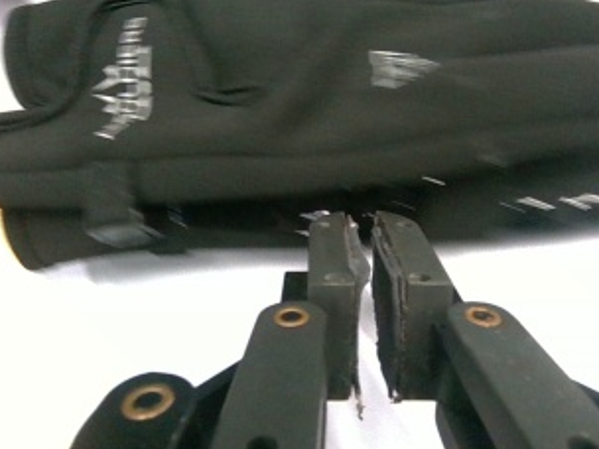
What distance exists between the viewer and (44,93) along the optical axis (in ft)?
0.563

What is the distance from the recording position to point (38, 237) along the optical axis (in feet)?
0.479

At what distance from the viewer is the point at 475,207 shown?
5.17 inches

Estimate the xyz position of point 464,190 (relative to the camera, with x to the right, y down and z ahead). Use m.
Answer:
(0.052, -0.011, 0.132)

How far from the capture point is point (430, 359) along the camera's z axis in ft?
0.258

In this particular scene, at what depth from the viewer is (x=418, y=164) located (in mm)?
123

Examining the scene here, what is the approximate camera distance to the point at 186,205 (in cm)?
13.6

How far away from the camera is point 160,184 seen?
4.98 inches

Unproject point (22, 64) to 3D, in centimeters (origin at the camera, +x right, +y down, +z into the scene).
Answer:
(-11.0, -6.4, 17.6)

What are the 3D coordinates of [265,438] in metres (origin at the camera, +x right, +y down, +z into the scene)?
(-0.004, 0.025, 0.051)

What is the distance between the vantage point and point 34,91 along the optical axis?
0.173 meters

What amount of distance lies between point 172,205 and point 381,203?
6.5 centimetres

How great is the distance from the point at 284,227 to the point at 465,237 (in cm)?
5.8

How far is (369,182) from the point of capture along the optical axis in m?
0.126
